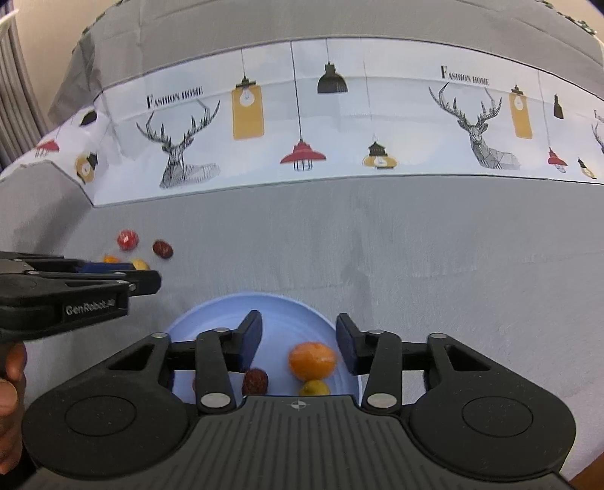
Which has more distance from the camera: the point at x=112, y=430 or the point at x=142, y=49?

The point at x=142, y=49.

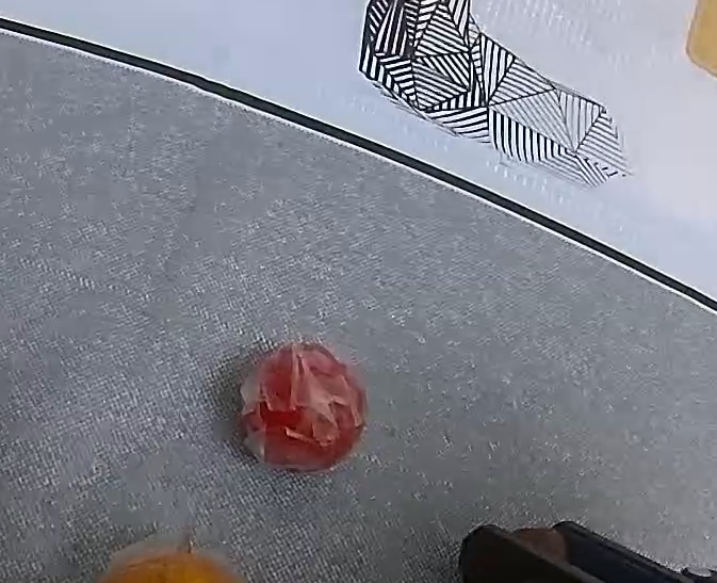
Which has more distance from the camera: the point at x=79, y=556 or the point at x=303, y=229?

The point at x=303, y=229.

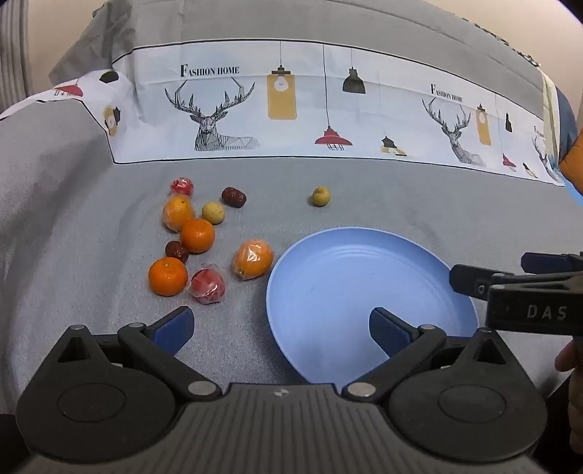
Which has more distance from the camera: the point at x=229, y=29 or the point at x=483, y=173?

The point at x=483, y=173.

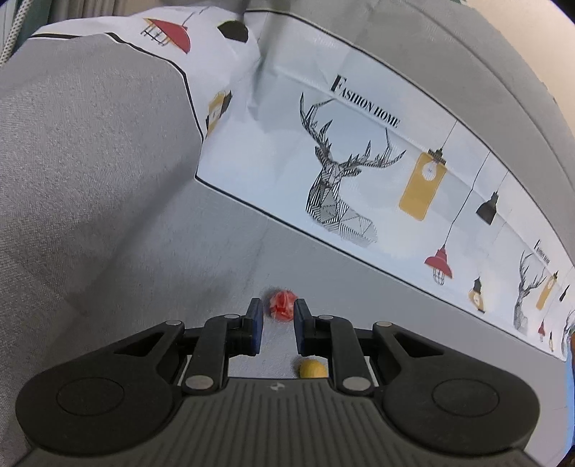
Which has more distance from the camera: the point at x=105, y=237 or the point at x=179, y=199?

The point at x=179, y=199.

